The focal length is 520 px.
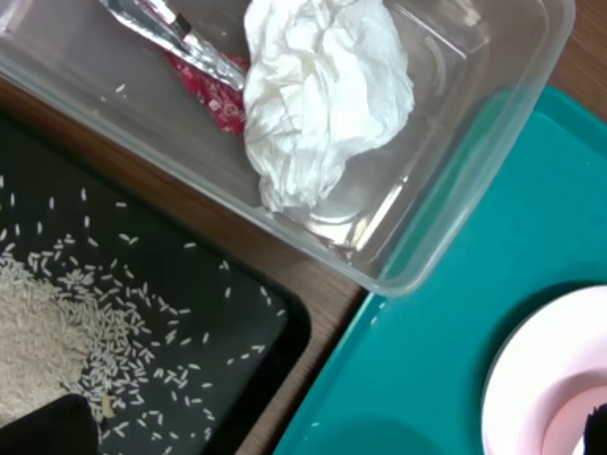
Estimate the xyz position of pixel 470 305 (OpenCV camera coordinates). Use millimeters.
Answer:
(121, 57, 361)

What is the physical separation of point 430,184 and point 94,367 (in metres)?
0.249

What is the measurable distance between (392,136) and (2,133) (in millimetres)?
236

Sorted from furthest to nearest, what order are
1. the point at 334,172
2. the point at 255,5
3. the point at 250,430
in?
the point at 250,430 > the point at 334,172 > the point at 255,5

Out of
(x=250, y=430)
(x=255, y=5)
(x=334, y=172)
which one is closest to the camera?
(x=255, y=5)

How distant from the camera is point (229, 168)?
1.100 feet

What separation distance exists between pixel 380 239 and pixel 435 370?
0.341 feet

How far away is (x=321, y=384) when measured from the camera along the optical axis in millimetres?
344

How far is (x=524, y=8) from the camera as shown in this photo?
0.894 feet

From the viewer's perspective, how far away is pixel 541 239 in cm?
36.6

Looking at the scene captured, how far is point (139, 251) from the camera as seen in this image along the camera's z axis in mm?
333

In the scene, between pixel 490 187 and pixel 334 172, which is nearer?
pixel 334 172

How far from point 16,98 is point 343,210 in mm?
211

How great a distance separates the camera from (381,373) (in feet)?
1.166

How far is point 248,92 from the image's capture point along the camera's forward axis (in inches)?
11.71

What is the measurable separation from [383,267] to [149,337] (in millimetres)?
159

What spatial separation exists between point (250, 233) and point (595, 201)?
25.6cm

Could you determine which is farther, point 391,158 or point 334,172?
point 391,158

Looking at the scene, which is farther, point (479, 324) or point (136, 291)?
point (479, 324)

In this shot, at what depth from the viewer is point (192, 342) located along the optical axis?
33.9cm

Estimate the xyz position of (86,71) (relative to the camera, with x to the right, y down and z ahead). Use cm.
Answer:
(-13.1, -9.4, 32.4)

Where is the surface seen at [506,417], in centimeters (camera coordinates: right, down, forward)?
(14.8, 13.9, 35.8)

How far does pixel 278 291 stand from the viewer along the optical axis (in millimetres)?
345
